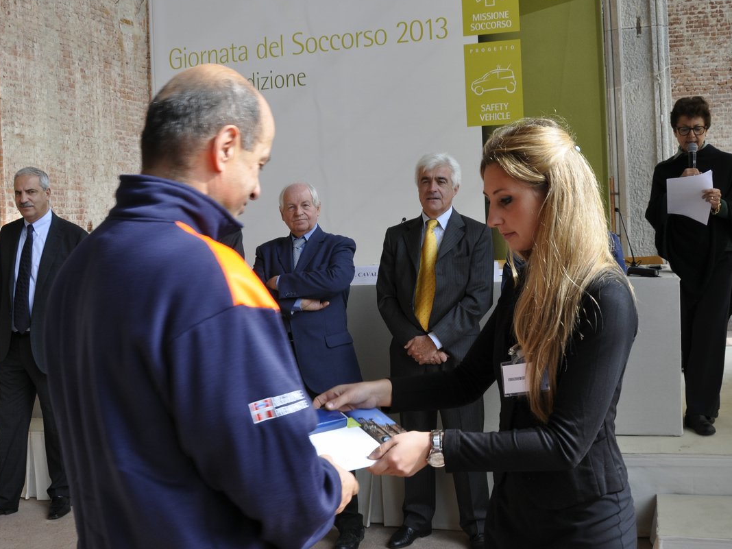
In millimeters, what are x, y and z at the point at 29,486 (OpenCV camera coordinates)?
(-2141, 1347, 4949)

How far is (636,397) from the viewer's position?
412 cm

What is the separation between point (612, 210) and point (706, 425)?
2113 millimetres

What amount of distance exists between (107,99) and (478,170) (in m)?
7.68

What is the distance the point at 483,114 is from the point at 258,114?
409 cm

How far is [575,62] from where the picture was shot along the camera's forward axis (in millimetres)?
4919

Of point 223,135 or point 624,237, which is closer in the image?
point 223,135

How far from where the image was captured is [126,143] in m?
11.5

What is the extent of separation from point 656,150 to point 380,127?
3.42 metres

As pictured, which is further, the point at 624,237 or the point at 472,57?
the point at 624,237

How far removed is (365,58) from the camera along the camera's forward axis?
5320 mm

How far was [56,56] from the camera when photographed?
32.8 feet

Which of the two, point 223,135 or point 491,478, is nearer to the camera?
point 223,135

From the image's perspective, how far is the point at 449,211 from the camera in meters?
4.00

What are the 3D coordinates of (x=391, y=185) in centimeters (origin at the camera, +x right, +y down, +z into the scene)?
(18, -61, 531)

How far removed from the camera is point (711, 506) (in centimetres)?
350

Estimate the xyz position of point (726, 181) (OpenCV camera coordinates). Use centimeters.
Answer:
(205, -53, 440)

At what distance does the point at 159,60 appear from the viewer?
581 centimetres

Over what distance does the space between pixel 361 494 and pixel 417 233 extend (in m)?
1.43

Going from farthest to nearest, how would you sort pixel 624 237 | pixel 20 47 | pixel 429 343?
1. pixel 20 47
2. pixel 624 237
3. pixel 429 343

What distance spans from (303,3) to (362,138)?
1.04 meters

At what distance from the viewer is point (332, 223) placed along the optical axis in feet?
17.8

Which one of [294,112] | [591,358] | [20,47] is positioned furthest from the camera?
[20,47]
